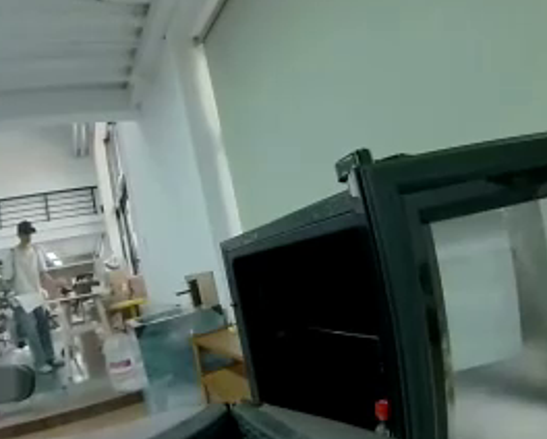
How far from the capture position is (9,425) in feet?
5.61

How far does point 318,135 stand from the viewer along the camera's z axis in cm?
134.3

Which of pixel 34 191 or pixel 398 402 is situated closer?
pixel 398 402

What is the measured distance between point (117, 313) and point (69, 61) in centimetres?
280.3

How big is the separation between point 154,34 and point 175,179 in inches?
45.49

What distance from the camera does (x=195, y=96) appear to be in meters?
2.02

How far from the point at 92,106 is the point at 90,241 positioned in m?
2.09

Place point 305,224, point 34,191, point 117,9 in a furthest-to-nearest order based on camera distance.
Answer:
point 34,191 → point 117,9 → point 305,224

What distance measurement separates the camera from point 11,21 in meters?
1.58

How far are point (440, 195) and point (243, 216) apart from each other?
177.3 cm

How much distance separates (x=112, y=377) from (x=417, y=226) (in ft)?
9.07

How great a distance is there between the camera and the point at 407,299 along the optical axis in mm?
185

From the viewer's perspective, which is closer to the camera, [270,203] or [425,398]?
[425,398]

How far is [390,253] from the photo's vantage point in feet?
0.62

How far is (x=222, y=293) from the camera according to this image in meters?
1.84

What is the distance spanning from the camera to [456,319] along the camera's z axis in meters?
0.20

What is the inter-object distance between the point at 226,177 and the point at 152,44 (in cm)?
132.0

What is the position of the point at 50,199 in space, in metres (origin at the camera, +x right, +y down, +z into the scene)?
(-3.120, -0.325, 3.751)

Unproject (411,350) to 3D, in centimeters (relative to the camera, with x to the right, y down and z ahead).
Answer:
(8.8, 8.1, 18.1)

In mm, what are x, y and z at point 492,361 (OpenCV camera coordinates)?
(171, 105, 204)

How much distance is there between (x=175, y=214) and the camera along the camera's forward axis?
2.37 meters

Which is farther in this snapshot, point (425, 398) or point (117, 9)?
point (117, 9)

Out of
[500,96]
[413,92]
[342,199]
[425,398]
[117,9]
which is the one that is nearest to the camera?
[425,398]
